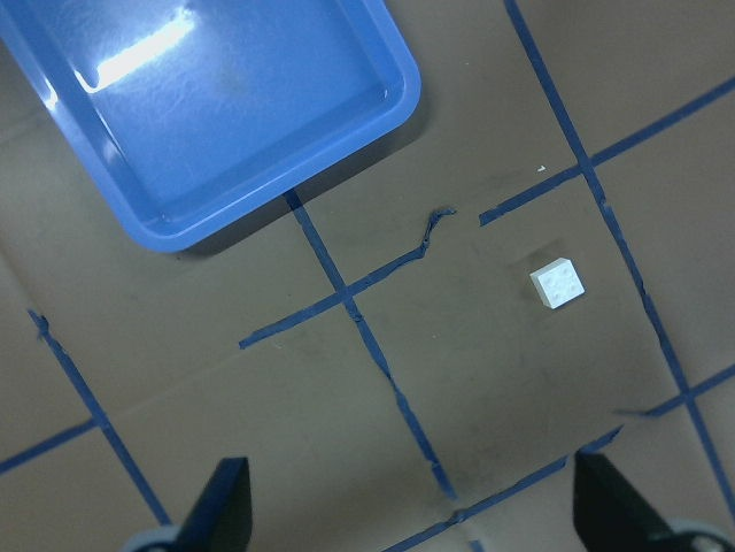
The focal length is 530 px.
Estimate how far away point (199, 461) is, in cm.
47.7
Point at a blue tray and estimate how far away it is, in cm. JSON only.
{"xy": [198, 108], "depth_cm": 44.0}
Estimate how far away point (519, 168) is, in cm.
46.0
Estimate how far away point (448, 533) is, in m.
0.50
